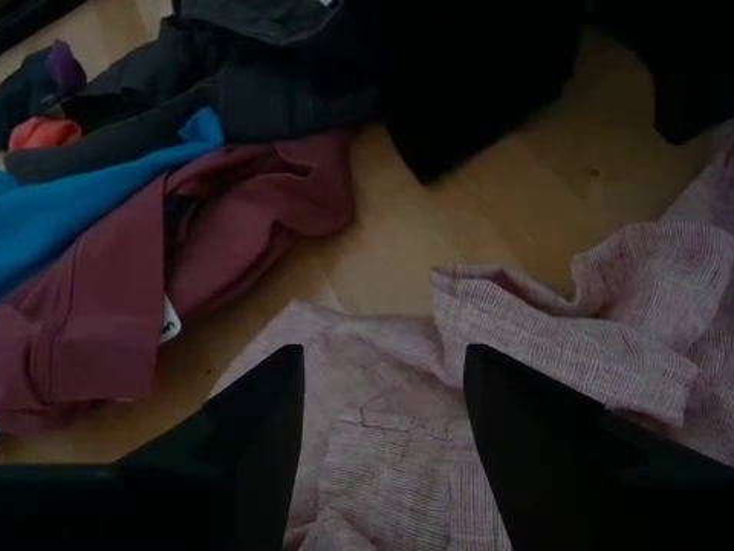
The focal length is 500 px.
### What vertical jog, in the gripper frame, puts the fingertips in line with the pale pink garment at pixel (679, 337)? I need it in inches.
down 0.9 inches

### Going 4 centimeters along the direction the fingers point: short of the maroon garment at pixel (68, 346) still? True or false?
true

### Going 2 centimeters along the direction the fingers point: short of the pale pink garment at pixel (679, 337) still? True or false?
true

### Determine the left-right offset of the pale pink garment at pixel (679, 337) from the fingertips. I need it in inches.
right 4.3 inches

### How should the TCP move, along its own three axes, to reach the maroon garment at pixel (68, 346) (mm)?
left 130 millimeters, down 51 millimeters and forward 100 millimeters

